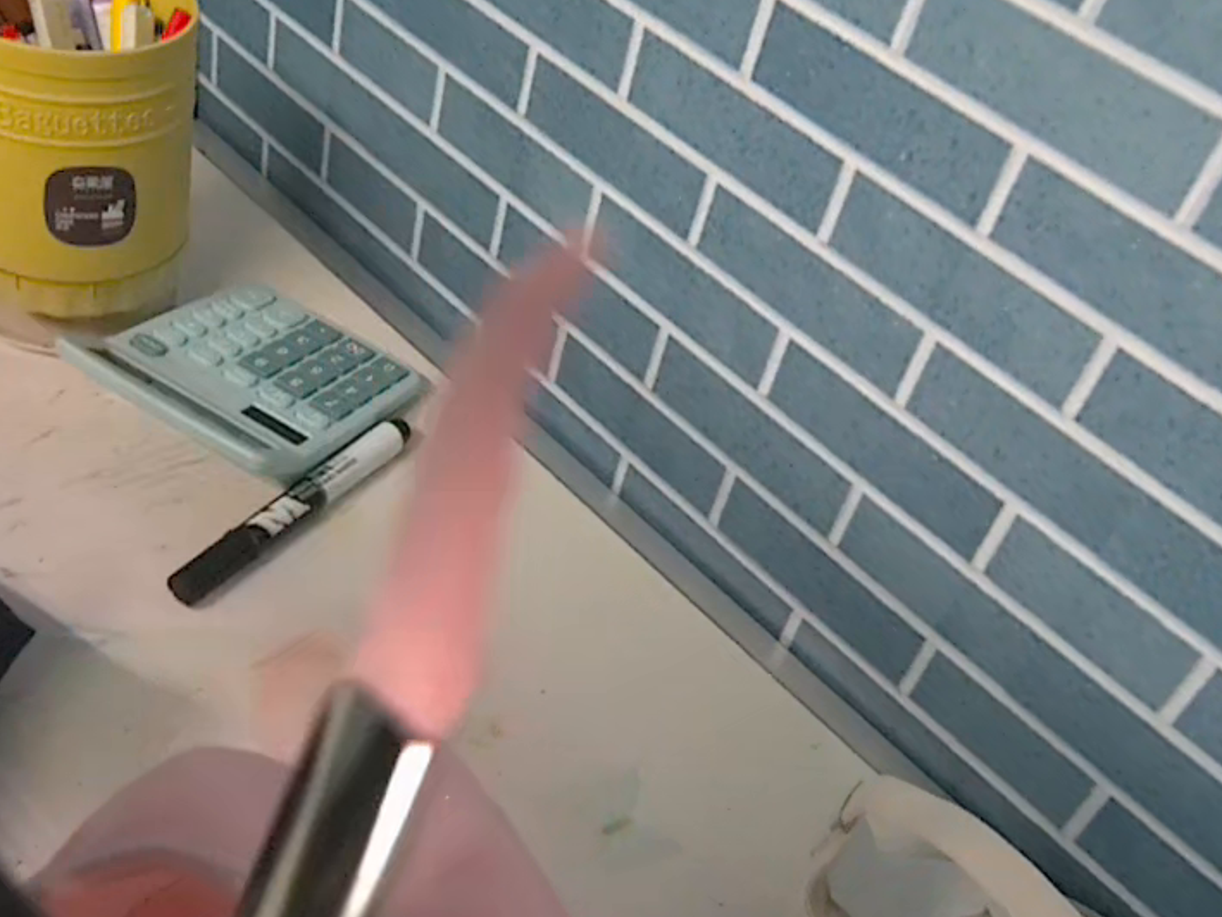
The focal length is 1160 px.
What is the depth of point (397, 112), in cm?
68.0
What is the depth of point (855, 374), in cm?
52.2
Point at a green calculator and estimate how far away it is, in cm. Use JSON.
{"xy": [233, 369], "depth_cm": 59.2}
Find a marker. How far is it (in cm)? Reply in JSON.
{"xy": [349, 469], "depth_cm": 57.8}
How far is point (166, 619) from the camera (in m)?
0.499
